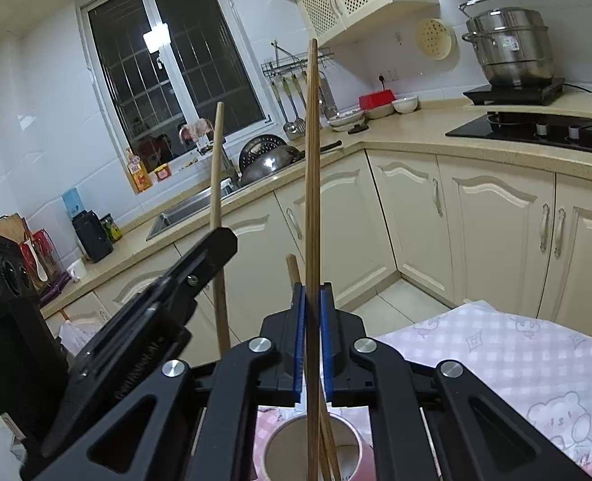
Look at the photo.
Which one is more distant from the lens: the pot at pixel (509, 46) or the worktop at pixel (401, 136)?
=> the worktop
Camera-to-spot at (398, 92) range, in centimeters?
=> about 141.7 cm
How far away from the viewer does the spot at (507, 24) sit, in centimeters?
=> about 41.3 cm
